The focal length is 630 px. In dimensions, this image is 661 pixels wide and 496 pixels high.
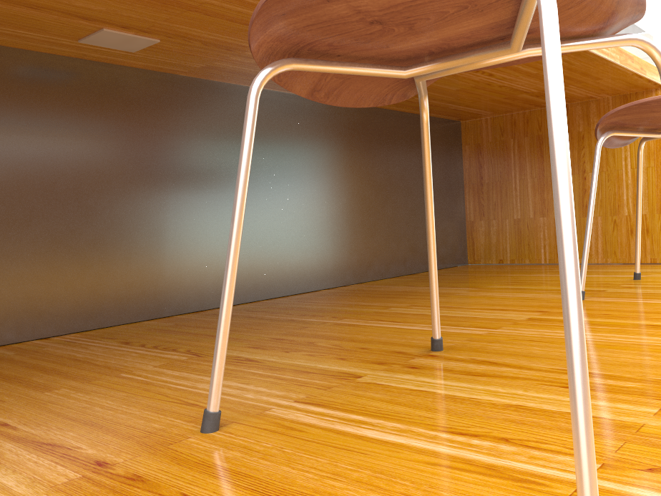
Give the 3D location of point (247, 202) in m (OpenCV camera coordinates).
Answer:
(-0.21, -0.12, 1.64)

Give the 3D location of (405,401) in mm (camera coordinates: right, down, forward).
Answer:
(78, 161, 664)

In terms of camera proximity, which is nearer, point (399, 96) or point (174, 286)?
point (399, 96)

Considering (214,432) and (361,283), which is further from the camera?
(361,283)

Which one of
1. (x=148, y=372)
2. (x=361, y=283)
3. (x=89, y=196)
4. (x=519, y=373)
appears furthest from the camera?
(x=361, y=283)

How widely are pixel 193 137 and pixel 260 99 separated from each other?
0.25m

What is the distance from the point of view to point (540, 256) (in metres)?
2.28

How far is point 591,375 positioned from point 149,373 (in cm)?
57

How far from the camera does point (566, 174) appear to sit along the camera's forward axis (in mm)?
397

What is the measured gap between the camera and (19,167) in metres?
1.21

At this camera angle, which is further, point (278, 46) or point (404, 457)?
point (278, 46)

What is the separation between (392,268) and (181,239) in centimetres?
84

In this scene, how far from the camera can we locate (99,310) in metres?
1.33

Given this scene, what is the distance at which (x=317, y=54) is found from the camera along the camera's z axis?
637 millimetres

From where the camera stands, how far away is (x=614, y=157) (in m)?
2.09

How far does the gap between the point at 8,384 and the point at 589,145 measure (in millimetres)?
1908

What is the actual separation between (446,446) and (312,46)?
1.28ft

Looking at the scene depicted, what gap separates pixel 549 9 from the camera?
415 millimetres

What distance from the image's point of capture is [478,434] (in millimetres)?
551

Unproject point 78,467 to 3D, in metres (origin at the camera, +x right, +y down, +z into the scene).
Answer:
(-0.21, 0.18, 0.53)

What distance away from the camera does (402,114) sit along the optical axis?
216 centimetres

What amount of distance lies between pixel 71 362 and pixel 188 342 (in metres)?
0.19

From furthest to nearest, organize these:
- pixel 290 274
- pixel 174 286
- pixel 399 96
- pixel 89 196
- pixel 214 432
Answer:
pixel 290 274
pixel 174 286
pixel 89 196
pixel 399 96
pixel 214 432
